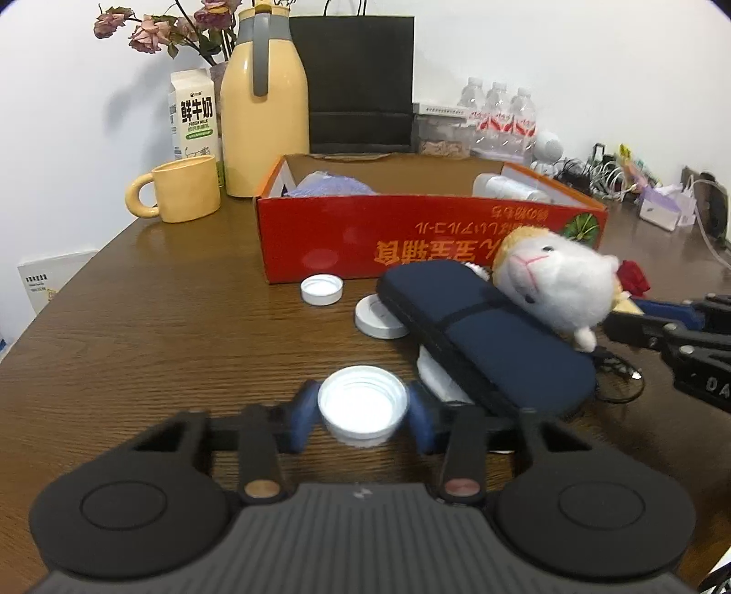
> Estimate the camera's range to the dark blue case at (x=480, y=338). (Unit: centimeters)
15.5 cm
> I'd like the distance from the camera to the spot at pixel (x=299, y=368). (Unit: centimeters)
19.0 cm
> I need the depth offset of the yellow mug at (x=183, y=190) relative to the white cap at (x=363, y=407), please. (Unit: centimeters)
26.0 cm
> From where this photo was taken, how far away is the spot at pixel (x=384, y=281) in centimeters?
21.0 cm
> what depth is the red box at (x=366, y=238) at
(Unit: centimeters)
25.2 cm
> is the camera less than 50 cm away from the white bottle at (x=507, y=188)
yes
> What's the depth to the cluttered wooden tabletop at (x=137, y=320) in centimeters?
22.4 cm
